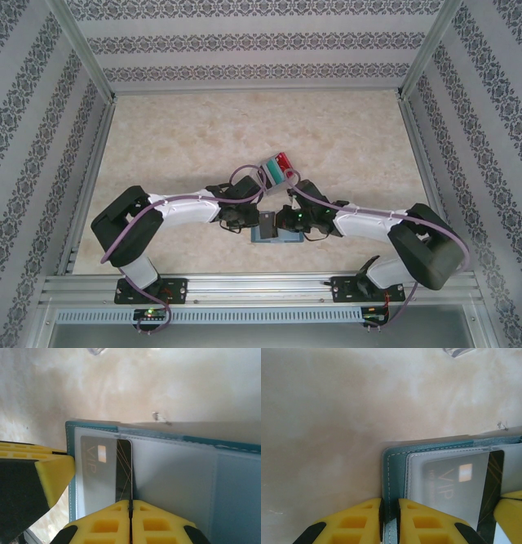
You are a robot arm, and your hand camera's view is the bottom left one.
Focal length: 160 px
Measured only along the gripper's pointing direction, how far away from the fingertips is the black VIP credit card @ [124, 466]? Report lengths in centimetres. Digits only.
1.9
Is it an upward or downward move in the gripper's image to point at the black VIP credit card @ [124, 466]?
up
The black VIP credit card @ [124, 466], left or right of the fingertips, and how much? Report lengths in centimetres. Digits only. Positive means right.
-0.4
